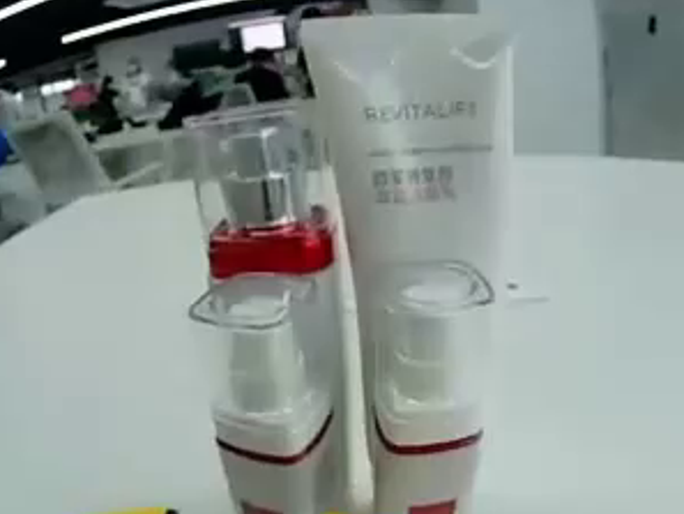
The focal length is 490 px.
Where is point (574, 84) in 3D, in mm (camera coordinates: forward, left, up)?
(2381, -1331, 956)

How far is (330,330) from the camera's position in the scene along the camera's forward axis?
0.129 m

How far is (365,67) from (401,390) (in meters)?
0.082

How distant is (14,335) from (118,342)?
0.393 feet

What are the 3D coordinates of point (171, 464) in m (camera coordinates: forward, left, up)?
(0.221, 0.084, -0.106)

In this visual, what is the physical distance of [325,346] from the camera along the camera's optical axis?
5.03 inches

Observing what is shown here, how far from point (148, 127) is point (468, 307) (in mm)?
2958

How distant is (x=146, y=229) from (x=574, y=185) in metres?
0.646

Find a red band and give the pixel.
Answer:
[270, 250]

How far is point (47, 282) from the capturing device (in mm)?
481

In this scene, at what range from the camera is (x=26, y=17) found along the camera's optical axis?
3.895m

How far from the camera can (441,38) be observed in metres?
0.118

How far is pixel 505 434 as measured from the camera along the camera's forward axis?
0.231 metres

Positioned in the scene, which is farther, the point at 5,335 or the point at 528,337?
the point at 5,335

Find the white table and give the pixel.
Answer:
(671, 406)

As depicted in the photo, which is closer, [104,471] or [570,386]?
[104,471]

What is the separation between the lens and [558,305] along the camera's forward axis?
0.355m

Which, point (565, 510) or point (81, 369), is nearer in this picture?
point (565, 510)

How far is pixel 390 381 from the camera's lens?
122 mm

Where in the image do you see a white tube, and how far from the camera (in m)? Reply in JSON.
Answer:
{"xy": [422, 210], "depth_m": 0.125}
